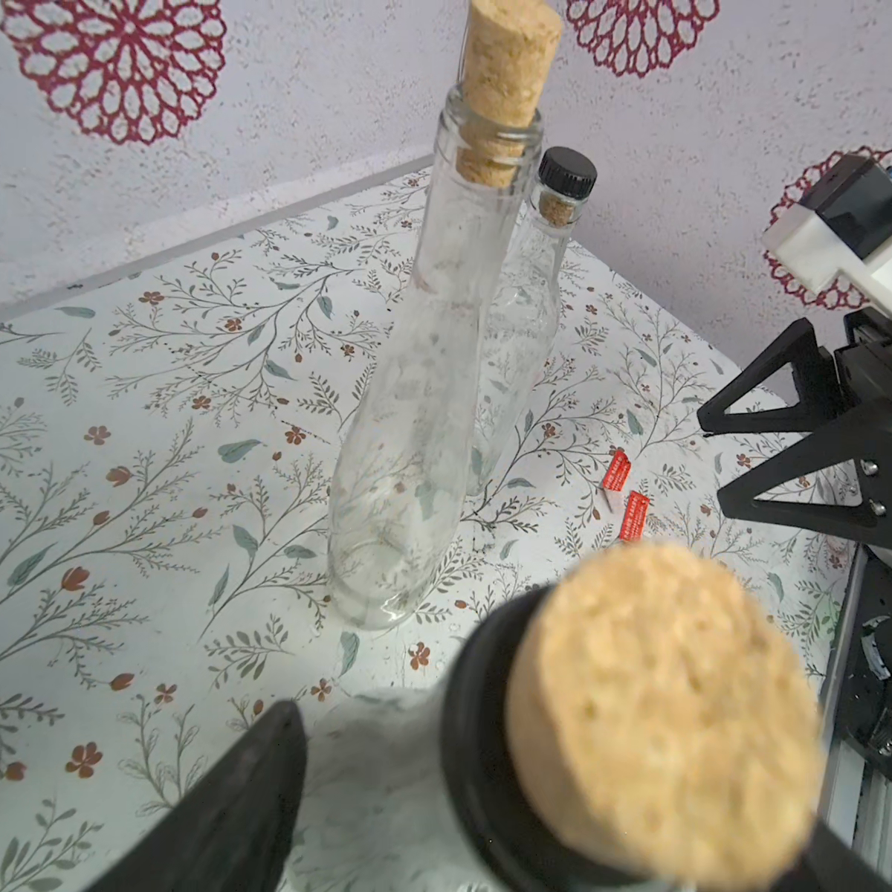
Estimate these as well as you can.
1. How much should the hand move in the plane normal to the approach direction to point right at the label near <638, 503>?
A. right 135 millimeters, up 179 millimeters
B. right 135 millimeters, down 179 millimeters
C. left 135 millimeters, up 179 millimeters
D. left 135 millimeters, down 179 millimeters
B
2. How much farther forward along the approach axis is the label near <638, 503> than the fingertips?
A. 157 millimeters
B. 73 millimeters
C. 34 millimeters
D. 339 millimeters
D
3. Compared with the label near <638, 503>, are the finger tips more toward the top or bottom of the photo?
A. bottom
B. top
A
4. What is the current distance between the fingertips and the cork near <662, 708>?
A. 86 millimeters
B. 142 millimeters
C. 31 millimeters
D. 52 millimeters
D
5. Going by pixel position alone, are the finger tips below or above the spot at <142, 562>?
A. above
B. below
B
